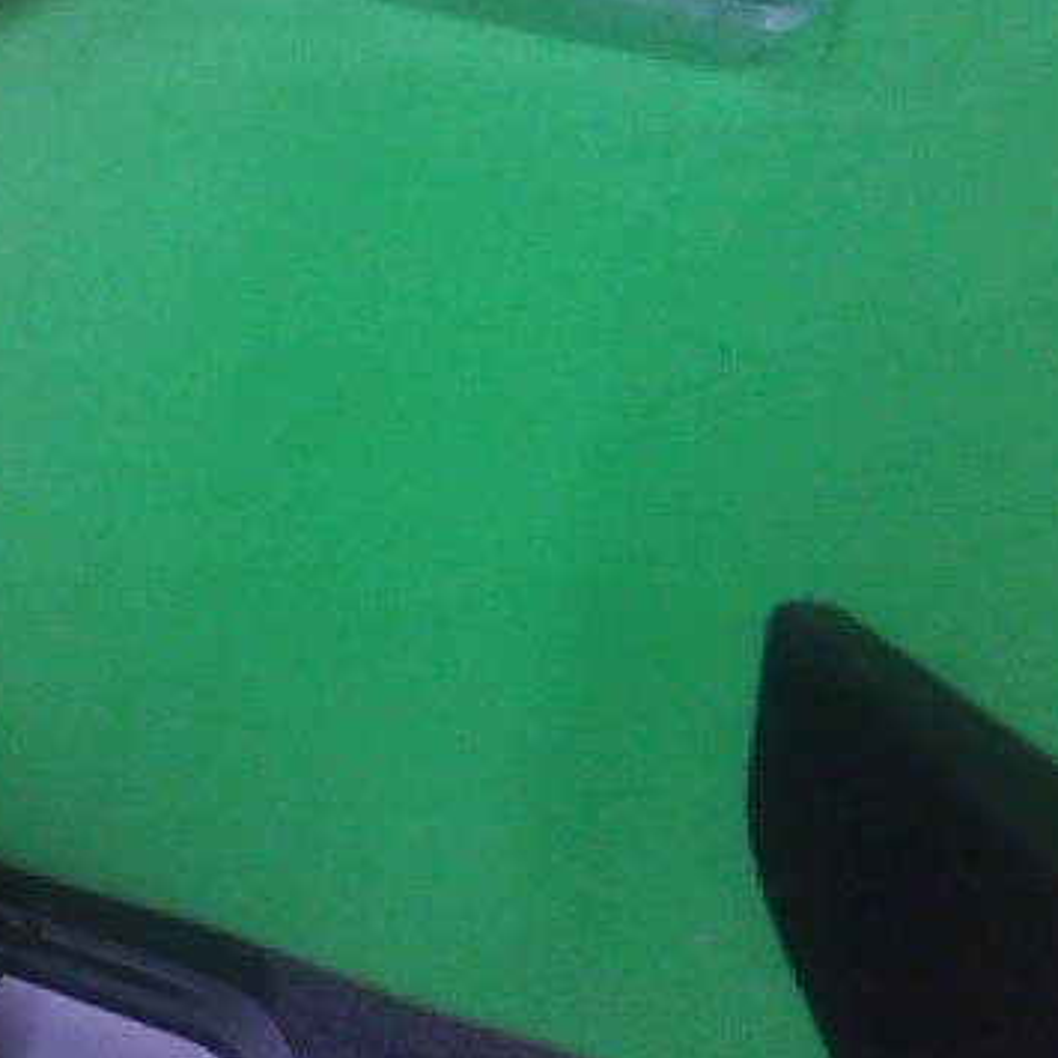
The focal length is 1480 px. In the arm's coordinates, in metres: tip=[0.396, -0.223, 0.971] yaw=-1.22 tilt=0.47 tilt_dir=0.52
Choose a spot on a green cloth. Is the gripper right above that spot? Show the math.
Green cloth: at (353, 397)
Going straight down, the gripper lands at: (394, 574)
Gap right in the image: about -0.010 m
Gap up in the image: about 0.042 m
Image right, in the arm's axes = (cos(yaw), sin(yaw)) = (cos(-1.22), sin(-1.22)) = (0.344, -0.939)
Image up, in the arm's axes = (-sin(yaw), cos(yaw)) = (0.939, 0.344)
Move = gap right * image right + gap up * image up = -0.010 * (0.344, -0.939) + 0.042 * (0.939, 0.344) = (0.036, 0.024) m
New position = tip + move = (0.396, -0.223) + (0.036, 0.024) = (0.432, -0.199) m
Length of the move = sqrt(0.036^2 + 0.024^2) = 0.043 m
Lined up (within 0.02 m)? 0.043 >= 0.02, so no
